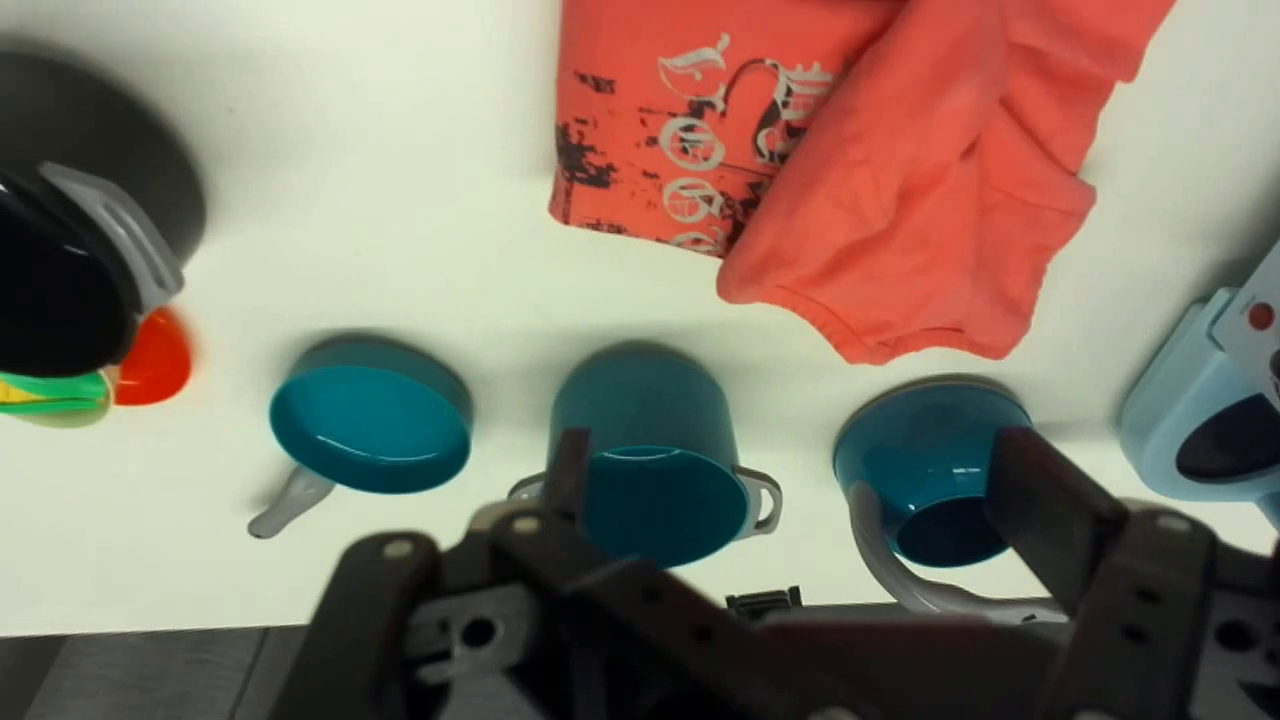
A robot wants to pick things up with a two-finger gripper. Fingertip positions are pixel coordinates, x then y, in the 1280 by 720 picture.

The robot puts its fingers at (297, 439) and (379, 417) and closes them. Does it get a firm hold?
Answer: Yes

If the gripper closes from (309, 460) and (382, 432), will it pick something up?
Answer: Yes

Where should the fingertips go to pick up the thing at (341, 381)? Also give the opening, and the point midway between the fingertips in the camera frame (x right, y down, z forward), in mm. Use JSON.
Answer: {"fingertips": [[293, 333], [375, 414]], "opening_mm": 73, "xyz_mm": [-178, 8, 428]}

